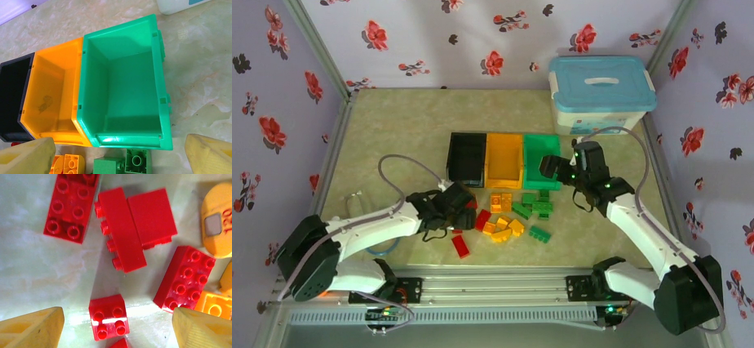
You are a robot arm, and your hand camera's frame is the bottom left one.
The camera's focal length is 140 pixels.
Q1. Gripper aimed at the small red four-stud brick at pixel (108, 316), within 50 mm?
A1. Yes

